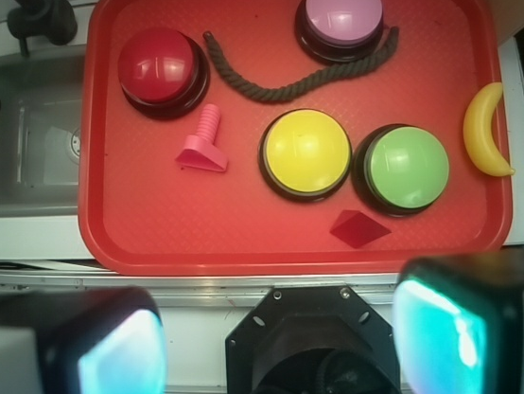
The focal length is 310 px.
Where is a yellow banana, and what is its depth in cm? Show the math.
Location: (487, 131)
Edges: (480, 90), (491, 175)
Size in the image = √((491 − 480)² + (175 − 90)²) = 86 px
True size ≈ 8.2 cm
Depth = focal length × true size ÷ size in the image = 310 × 8.2 ÷ 86 = 29.6 cm
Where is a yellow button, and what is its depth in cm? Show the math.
Location: (305, 150)
Edges: (264, 151), (350, 151)
Size in the image = 350 − 264 = 86 px
True size ≈ 7.7 cm
Depth = focal length × true size ÷ size in the image = 310 × 7.7 ÷ 86 = 27.8 cm
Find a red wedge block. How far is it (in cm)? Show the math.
Location: (359, 228)
Edges: (350, 246), (368, 217)
Size in the image = √((368 − 350)² + (246 − 217)²) = 34 px
True size ≈ 3.3 cm
Depth = focal length × true size ÷ size in the image = 310 × 3.3 ÷ 34 = 30.1 cm
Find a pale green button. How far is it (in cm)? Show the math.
Location: (407, 167)
Edges: (380, 138), (437, 196)
Size in the image = √((437 − 380)² + (196 − 138)²) = 81 px
True size ≈ 7.1 cm
Depth = focal length × true size ÷ size in the image = 310 × 7.1 ÷ 81 = 27.2 cm
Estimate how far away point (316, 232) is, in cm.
29.3
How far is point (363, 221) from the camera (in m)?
0.291
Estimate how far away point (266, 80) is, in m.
0.301
